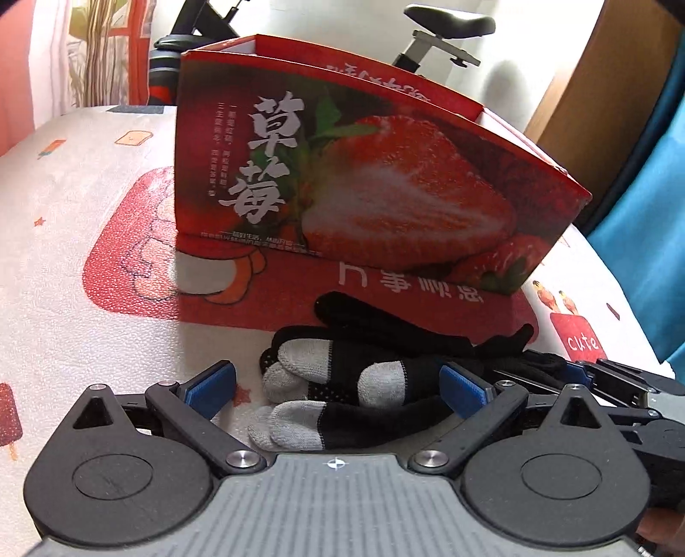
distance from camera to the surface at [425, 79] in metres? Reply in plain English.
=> As far as I can tell, the surface at [425, 79] is 0.320 metres from the camera.
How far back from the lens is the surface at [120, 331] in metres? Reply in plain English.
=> The distance from the camera to the surface at [120, 331] is 0.149 metres.
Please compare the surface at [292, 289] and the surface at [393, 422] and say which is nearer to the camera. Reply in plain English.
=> Of the surface at [292, 289] and the surface at [393, 422], the camera is closer to the surface at [393, 422].
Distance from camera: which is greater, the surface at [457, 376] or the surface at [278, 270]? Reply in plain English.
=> As for the surface at [457, 376] and the surface at [278, 270], the farther away is the surface at [278, 270].
